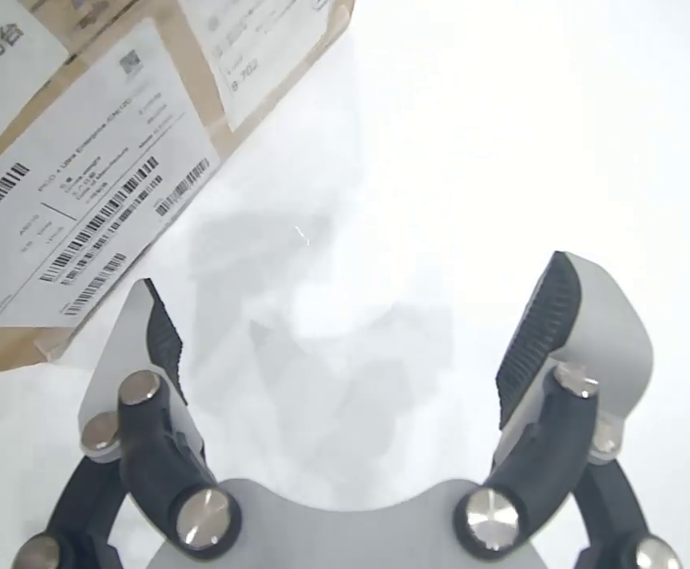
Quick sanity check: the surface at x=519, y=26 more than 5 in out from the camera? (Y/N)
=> Y
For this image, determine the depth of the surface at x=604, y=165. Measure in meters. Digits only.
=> 0.223
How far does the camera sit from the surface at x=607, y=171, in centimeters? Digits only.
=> 22.3
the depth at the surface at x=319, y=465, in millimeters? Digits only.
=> 200
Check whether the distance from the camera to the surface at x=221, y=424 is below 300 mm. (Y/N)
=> Y
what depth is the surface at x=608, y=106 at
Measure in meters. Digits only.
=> 0.227
